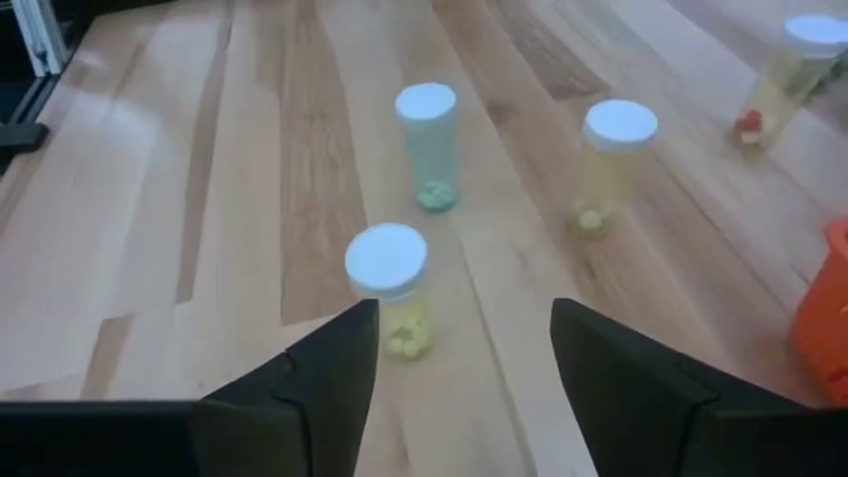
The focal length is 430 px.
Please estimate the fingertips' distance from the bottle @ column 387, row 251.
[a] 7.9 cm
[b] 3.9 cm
b
